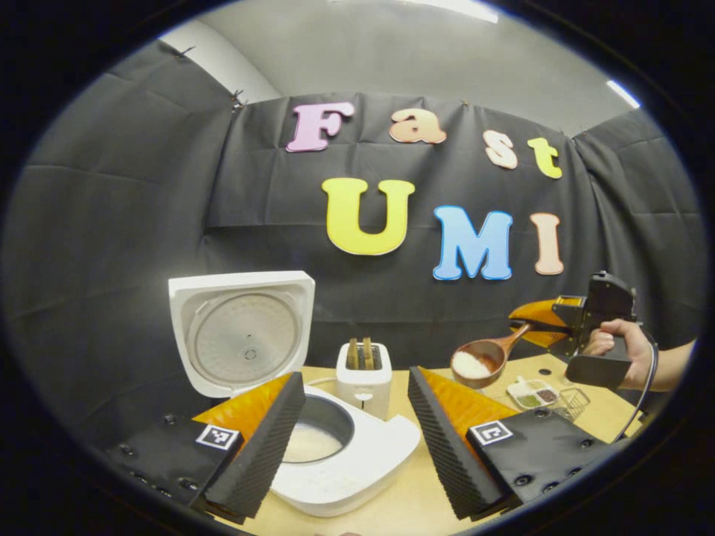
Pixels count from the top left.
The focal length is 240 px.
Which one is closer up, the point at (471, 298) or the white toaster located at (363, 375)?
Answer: the white toaster located at (363, 375)
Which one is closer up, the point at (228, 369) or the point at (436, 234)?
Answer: the point at (228, 369)
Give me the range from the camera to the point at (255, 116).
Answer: 0.869 meters
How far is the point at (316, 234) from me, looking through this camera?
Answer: 0.880 meters
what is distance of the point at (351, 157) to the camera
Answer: 0.870 meters
